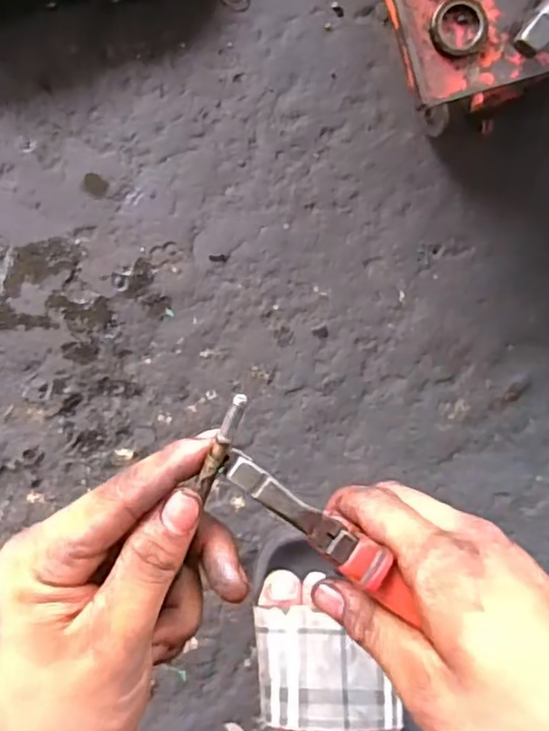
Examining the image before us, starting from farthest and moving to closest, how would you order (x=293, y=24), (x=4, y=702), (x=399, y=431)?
1. (x=399, y=431)
2. (x=293, y=24)
3. (x=4, y=702)

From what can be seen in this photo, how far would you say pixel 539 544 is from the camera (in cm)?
51.1

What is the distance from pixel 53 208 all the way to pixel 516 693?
393mm

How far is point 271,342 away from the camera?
1.526 feet

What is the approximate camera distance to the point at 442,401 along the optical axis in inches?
19.26

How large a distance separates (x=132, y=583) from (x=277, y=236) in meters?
0.294

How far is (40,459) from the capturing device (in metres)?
0.461

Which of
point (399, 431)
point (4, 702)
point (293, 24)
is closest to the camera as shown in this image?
point (4, 702)

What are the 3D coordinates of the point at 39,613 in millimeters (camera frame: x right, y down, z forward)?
(-82, 85, 215)

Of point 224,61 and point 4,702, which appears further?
point 224,61

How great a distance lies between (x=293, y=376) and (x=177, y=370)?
0.090 meters

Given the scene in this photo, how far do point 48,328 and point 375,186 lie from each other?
273 millimetres

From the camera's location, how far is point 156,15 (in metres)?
0.409

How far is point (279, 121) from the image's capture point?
1.425 ft

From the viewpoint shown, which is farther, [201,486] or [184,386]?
[184,386]

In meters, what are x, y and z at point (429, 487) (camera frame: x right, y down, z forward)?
(0.124, 0.096, 0.497)

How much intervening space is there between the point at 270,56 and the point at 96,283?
216 mm

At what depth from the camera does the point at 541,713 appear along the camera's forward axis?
21.5 centimetres

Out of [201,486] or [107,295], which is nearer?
[201,486]

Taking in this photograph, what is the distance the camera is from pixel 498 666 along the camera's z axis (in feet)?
0.720

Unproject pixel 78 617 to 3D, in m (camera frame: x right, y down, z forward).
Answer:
(-0.070, 0.088, 0.217)

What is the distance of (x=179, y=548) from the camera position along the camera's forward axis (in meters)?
0.232

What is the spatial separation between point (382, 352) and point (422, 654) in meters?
0.266
